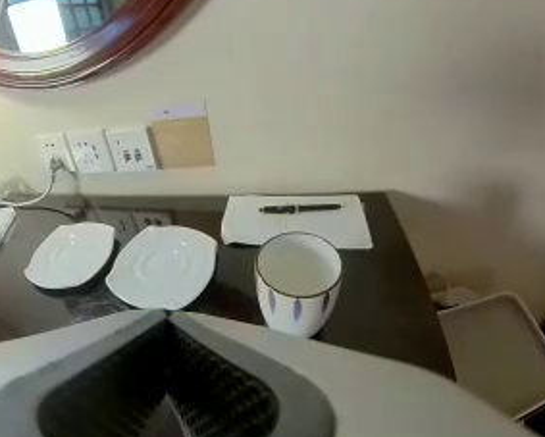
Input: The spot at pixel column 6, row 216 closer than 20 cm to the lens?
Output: no
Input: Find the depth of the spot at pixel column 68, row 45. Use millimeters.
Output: Roughly 325 mm from the viewpoint.
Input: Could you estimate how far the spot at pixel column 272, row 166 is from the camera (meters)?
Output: Close to 0.490 m.
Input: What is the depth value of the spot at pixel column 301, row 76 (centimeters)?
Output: It's roughly 39.7 cm from the lens.
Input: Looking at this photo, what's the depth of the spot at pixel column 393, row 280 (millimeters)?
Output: Estimated at 370 mm.
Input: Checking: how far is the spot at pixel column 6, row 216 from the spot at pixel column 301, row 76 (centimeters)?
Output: Just about 62.4 cm.
